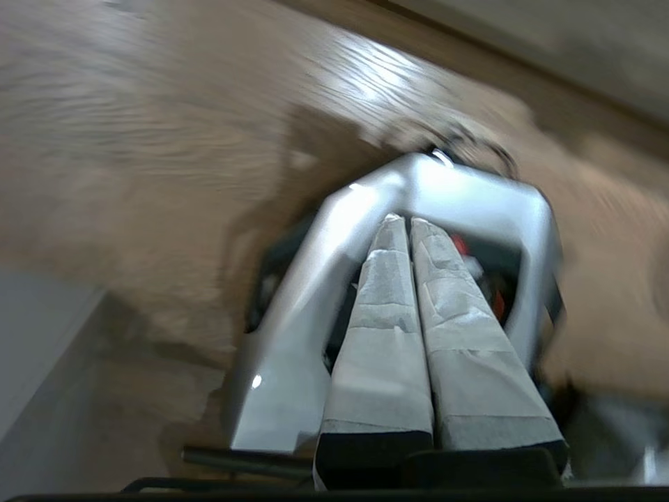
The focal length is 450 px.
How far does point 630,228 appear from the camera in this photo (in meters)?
1.084

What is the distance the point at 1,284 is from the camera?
0.876 meters

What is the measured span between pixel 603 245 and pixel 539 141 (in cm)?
34.4

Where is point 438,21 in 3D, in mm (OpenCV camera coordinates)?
(197, -433, 846)

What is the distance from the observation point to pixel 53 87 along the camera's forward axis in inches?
31.89

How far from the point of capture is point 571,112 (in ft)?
3.120

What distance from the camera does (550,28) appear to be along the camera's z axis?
79.2cm

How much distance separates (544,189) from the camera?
1.003 metres

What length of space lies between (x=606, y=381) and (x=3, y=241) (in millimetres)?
1524

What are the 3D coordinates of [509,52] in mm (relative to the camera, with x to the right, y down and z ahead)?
(349, -395, 883)

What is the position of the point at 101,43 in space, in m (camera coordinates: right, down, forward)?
(-0.393, -0.351, 0.798)

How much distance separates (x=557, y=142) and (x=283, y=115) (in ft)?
1.950

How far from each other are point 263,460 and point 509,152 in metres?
0.808

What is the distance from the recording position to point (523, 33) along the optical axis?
0.868 meters

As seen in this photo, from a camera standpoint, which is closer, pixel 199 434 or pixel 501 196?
pixel 501 196

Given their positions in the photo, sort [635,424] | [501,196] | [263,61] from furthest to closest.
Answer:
[635,424]
[263,61]
[501,196]

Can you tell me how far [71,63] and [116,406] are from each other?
28.70 inches

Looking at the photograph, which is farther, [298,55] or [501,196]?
[298,55]

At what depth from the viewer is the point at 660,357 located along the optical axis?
1272 millimetres

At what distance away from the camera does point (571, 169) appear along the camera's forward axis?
100.0 centimetres

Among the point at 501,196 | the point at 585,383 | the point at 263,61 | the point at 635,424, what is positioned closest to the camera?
the point at 501,196

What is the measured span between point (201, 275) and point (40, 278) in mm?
301

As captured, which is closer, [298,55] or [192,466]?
[298,55]
